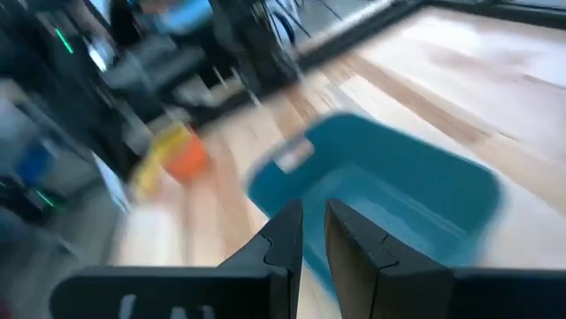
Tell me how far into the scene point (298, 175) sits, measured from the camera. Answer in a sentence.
The scene depth at point (298, 175) is 34.6 centimeters.
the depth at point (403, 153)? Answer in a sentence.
The range from the camera to point (403, 153) is 27.9 centimeters.
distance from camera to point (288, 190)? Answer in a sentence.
The distance from the camera to point (288, 190) is 34.5 centimeters.
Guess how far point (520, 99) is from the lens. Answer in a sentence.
Point (520, 99) sits 34.0 centimeters from the camera.
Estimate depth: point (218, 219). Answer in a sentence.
Point (218, 219) is at a depth of 41.5 centimeters.
